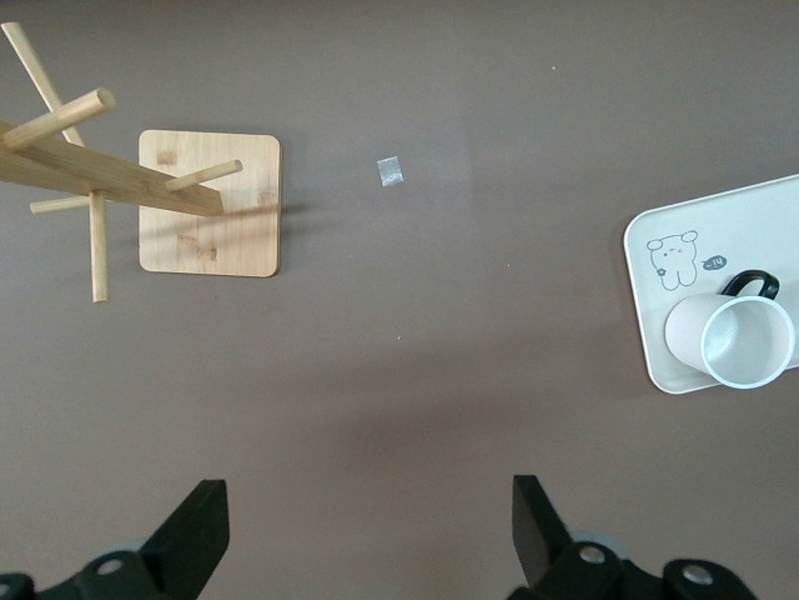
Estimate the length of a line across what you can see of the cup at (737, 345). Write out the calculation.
Actual size ≈ 10.2 cm
Edges: (714, 294), (756, 386)
Size in pixels = √((756 - 714)² + (386 - 294)²) = 101 px
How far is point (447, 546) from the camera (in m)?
0.591
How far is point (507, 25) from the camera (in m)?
0.535
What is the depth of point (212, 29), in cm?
53.8
